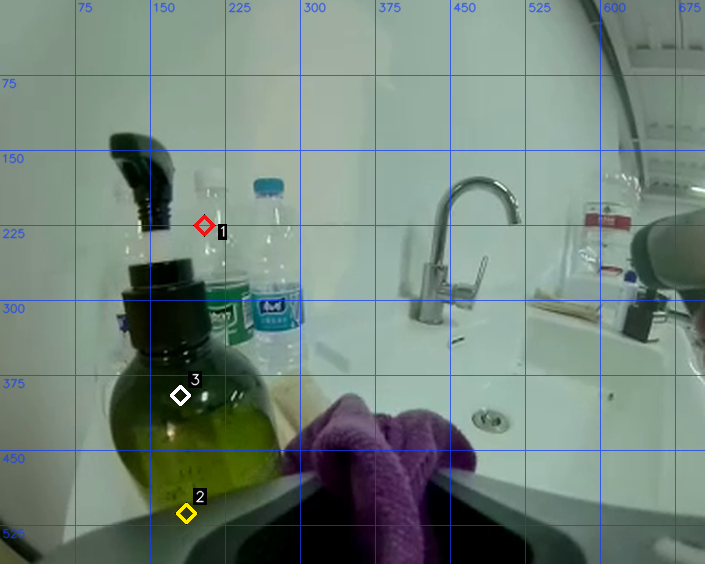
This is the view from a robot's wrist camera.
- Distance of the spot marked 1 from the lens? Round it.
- It's 25cm away.
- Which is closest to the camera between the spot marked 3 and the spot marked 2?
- It's the spot marked 2.
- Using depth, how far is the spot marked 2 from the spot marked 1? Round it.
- Estimated: 25cm.
